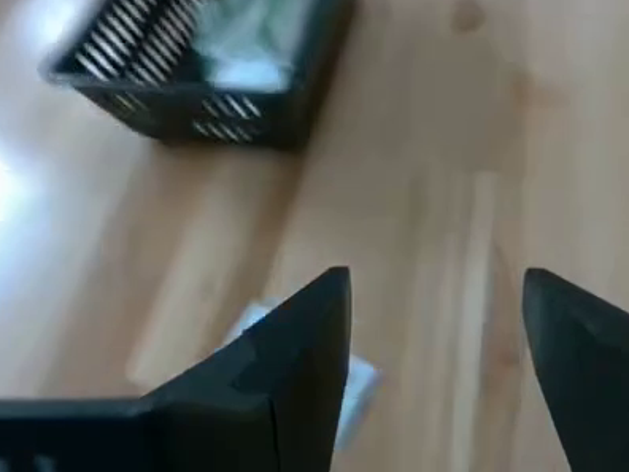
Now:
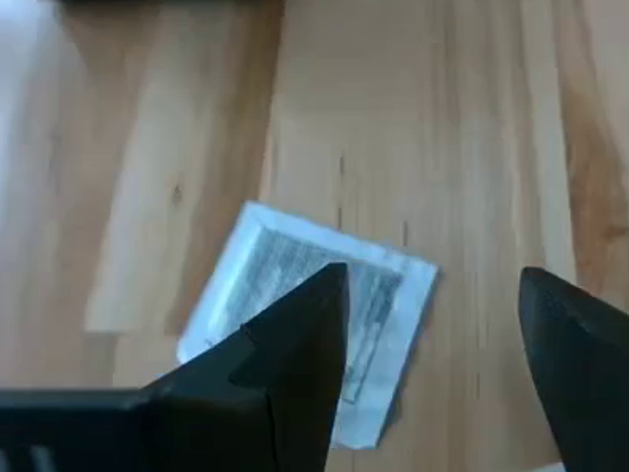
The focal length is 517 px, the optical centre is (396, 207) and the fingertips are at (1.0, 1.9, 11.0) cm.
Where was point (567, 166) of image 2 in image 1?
[486, 305]
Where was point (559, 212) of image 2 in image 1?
[474, 340]
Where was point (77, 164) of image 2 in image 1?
[141, 260]
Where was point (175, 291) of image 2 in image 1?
[193, 356]
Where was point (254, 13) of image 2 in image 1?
[284, 166]
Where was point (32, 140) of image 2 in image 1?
[115, 240]
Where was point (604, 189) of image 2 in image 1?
[509, 327]
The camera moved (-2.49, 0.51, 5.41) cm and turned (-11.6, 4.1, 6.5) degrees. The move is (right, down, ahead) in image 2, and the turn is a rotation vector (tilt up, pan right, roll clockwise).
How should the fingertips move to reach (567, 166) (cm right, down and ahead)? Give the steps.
Match in image 1: (486, 305)
Lens distortion: small
With the camera's turn undone = (486, 305) rotated by (11.6, -4.1, -6.5) degrees = (452, 190)
Disparity in x = 452 - 567 = -115 px
Pixels from centre = 452 - 396 = 56 px
Depth = (focal length * move right - pixels from centre * move ahead) / disparity = (517 * (-2.49) - 56 * 5.41) / (-115) = (-1287.33 - 302.96) / (-115) = -1590.29 / (-115) = 13.8 cm
Right of the camera = (x - centre x) * depth / focal length = (567 - 396) * 13.8 / 517 = 4.6 cm
Down from the camera = (y - centre y) * depth / focal length = (166 - 207) * 13.8 / 517 = -1.1 cm
From the fingertips = (right, down, depth) - fingertips = (4.6, -1.1, 13.8) - (1.0, 1.9, 11.0) = (3.6, -3.0, 2.8) cm
Between the fingers? no
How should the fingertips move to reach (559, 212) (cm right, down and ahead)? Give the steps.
Match in image 1: (474, 340)
Lens distortion: small
With the camera's turn undone = (474, 340) rotated by (11.6, -4.1, -6.5) degrees = (443, 225)
Disparity in x = 443 - 559 = -116 px
Pixels from centre = 443 - 396 = 47 px
Depth = (focal length * move right - pixels from centre * move ahead) / disparity = (517 * (-2.49) - 47 * 5.41) / (-116) = (-1287.33 - 254.27) / (-116) = -1541.6 / (-116) = 13.3 cm
Right of the camera = (x - centre x) * depth / focal length = (559 - 396) * 13.3 / 517 = 4.2 cm
Down from the camera = (y - centre y) * depth / focal length = (212 - 207) * 13.3 / 517 = 0.1 cm
From the fingertips = (right, down, depth) - fingertips = (4.2, 0.1, 13.3) - (1.0, 1.9, 11.0) = (3.2, -1.8, 2.3) cm
Between the fingers? no
